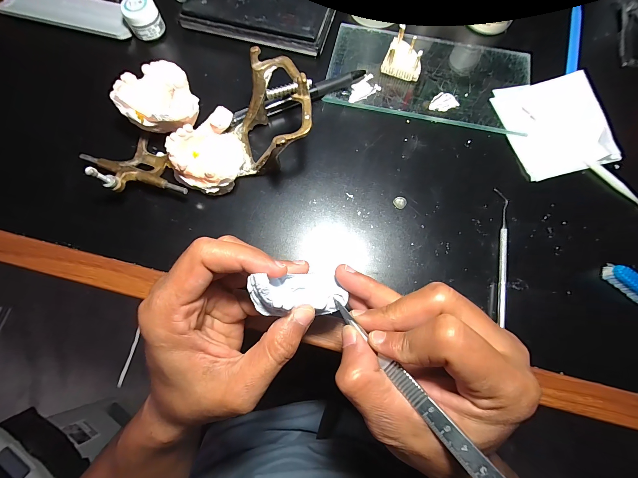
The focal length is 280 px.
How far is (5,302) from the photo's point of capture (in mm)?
1225

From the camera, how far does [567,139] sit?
26.2 cm

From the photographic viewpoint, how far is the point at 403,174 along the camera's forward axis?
0.853ft

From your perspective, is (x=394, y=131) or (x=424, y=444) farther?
(x=394, y=131)

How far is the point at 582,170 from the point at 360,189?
0.203 metres

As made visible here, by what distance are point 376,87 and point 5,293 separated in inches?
67.38

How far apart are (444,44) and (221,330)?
1.149ft

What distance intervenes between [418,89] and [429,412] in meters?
0.276

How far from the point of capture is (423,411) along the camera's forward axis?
0.471 feet

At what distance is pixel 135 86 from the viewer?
23.3cm

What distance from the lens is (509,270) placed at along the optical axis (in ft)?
0.747

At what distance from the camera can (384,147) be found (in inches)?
10.54

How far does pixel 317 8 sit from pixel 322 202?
21.0 centimetres

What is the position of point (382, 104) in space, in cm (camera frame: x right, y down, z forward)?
(6.2, -13.2, 27.7)

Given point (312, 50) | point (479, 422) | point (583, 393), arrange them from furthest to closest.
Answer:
1. point (312, 50)
2. point (583, 393)
3. point (479, 422)

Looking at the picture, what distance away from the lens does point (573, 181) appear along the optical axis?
10.03 inches

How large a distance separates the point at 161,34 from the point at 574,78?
422 millimetres

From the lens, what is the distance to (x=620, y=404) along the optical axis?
20.2 centimetres

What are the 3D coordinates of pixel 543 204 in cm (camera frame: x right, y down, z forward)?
(19.8, -3.0, 25.0)

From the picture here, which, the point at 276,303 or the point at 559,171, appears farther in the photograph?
the point at 559,171

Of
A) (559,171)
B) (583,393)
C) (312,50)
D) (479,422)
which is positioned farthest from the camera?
(312,50)

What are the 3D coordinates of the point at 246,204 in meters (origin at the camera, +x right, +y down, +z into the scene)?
(-0.065, -0.030, 0.251)
